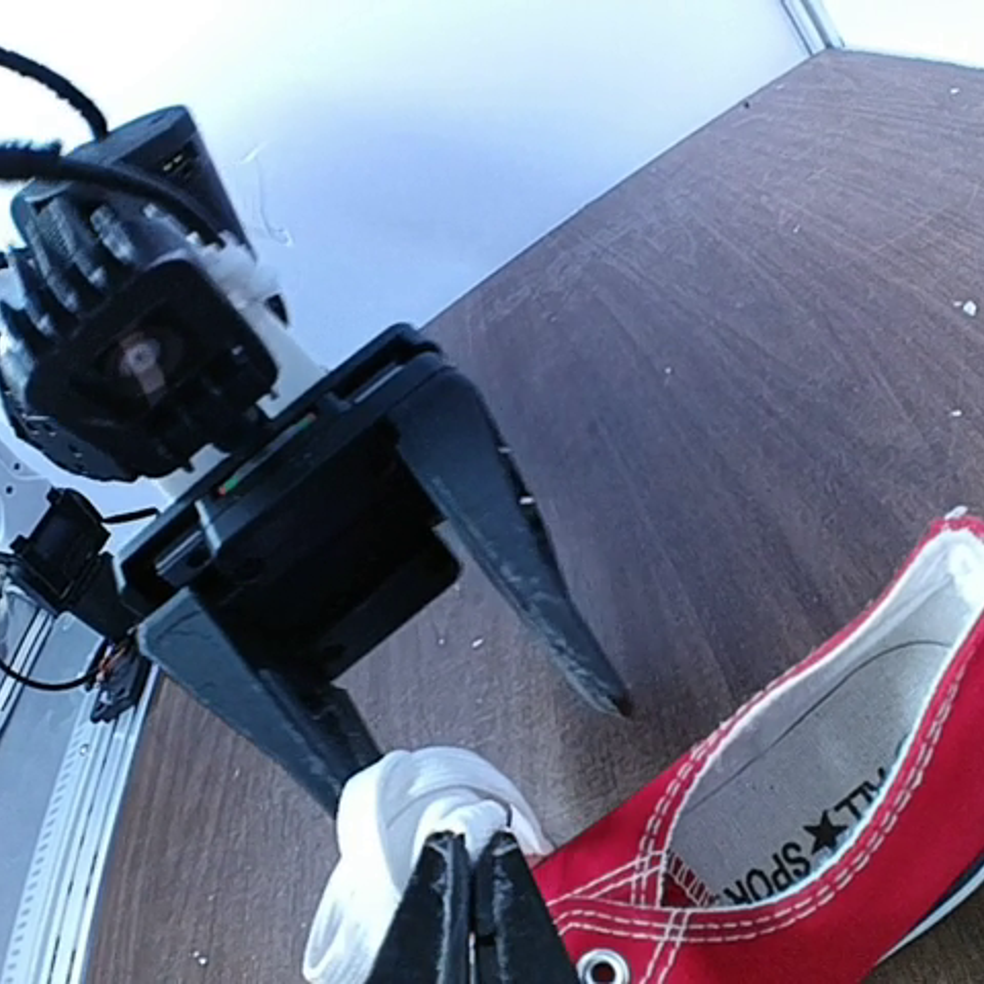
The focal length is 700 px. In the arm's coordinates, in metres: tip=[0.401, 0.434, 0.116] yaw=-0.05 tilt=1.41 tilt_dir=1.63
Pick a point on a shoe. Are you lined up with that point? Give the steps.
Shoe: pixel (841, 814)
Going straight down, the gripper lands at: (588, 919)
Offset right in the picture ≈ 0.046 m
Offset up in the picture ≈ 0.018 m
Picture right, in the arm's axes = (cos(yaw), sin(yaw)) = (cos(-0.05), sin(-0.05)) = (0.999, -0.050)
Picture up, in the arm's axes = (-sin(yaw), cos(yaw)) = (0.050, 0.999)
Move = offset right × picture right + offset up × picture up = 0.046 × (0.999, -0.050) + 0.018 × (0.050, 0.999) = (0.047, 0.016) m
Goal = tip + move = (0.401, 0.434) + (0.047, 0.016) = (0.448, 0.450) m
Length of the move = √(0.047² + 0.016²) = 0.050 m
Lined up (within 0.02 m)? 0.050 ≥ 0.02, so no
